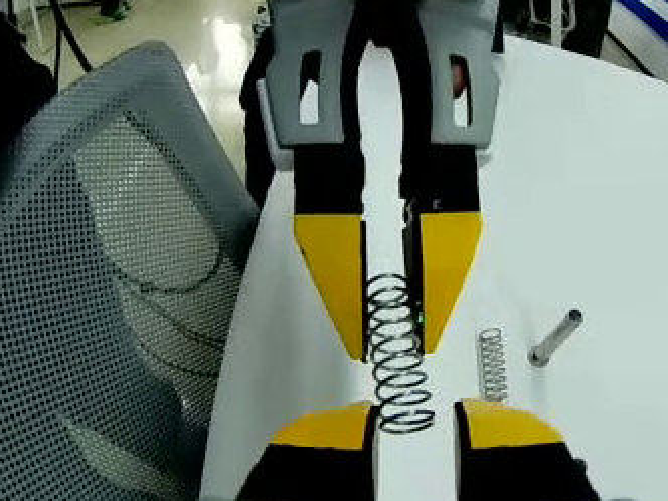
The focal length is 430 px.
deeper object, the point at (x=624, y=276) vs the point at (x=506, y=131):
the point at (x=506, y=131)
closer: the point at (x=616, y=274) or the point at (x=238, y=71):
the point at (x=616, y=274)
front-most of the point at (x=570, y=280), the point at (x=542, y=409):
the point at (x=542, y=409)
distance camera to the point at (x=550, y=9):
1883 millimetres
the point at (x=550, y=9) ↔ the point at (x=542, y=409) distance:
2436 millimetres
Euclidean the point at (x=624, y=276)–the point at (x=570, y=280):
64 millimetres
